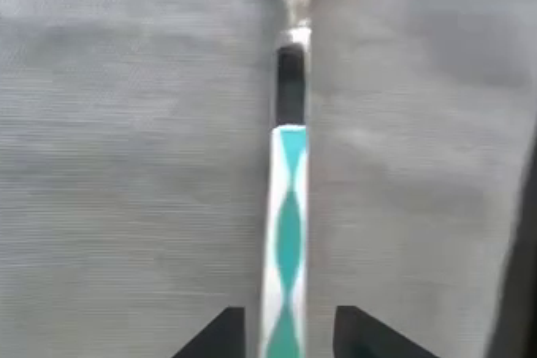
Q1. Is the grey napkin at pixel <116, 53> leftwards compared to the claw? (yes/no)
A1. Yes.

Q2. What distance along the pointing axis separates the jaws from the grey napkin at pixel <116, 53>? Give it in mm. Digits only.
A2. 14

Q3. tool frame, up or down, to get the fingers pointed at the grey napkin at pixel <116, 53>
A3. up

